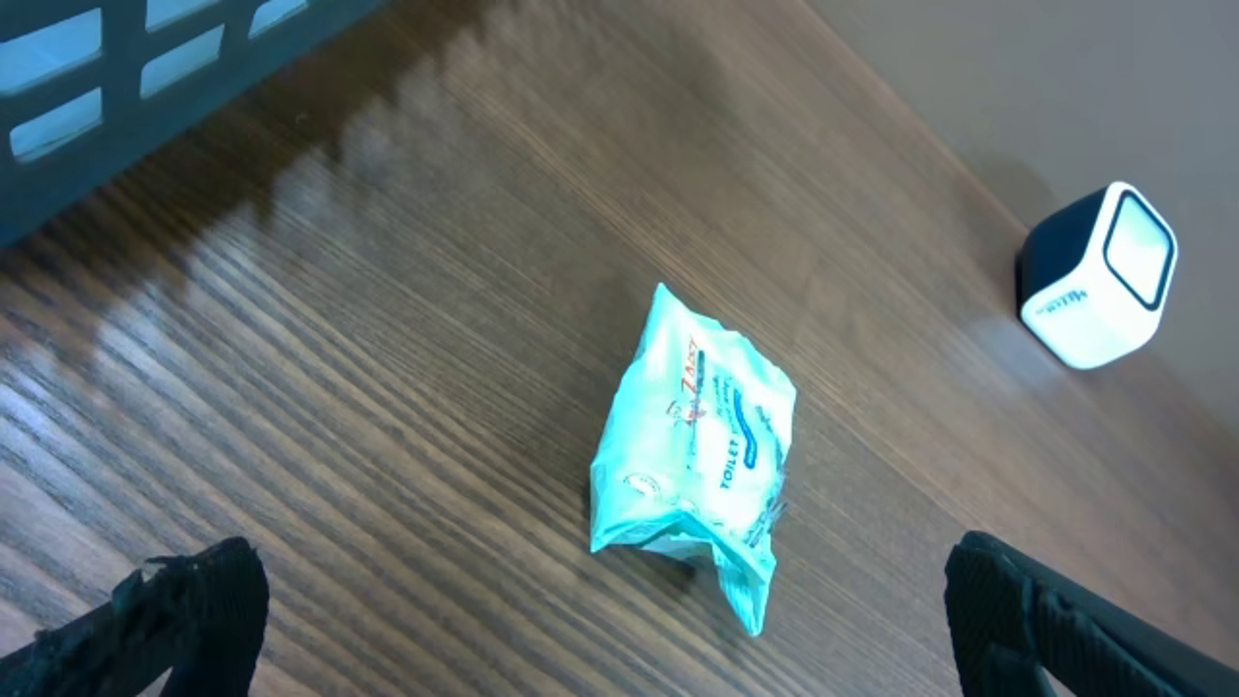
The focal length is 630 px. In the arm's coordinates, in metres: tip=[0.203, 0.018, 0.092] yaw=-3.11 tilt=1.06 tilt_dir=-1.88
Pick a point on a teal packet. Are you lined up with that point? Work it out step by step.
Teal packet: at (686, 471)
Going straight down, the gripper lands at: (414, 627)
Offset right in the picture ~ 0.074 m
Offset up in the picture ~ 0.051 m
Picture right, in the arm's axes = (cos(yaw), sin(yaw)) = (cos(-3.11), sin(-3.11)) = (-1.000, -0.032)
Picture up, in the arm's axes = (-sin(yaw), cos(yaw)) = (0.032, -1.000)
Move = offset right * picture right + offset up * picture up = 0.074 * (-1.000, -0.032) + 0.051 * (0.032, -1.000) = (-0.072, -0.053) m
Goal = tip + move = (0.203, 0.018) + (-0.072, -0.053) = (0.131, -0.035) m
Distance to move = sqrt((-0.072)**2 + (-0.053)**2) = 0.089 m
Lined up (within 0.02 m)? 0.089 >= 0.02, so no
